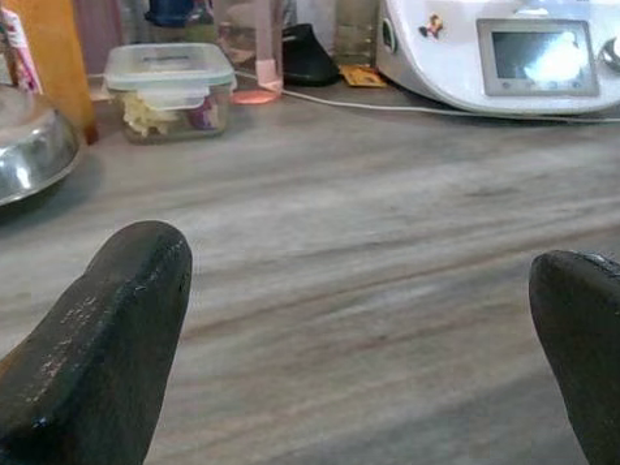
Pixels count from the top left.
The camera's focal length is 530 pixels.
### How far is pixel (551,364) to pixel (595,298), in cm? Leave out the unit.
2.0

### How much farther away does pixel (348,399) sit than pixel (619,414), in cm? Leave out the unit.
15.6

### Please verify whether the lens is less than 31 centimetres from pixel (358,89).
No

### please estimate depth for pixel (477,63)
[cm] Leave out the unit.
52.6

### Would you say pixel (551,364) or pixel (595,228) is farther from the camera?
pixel (595,228)

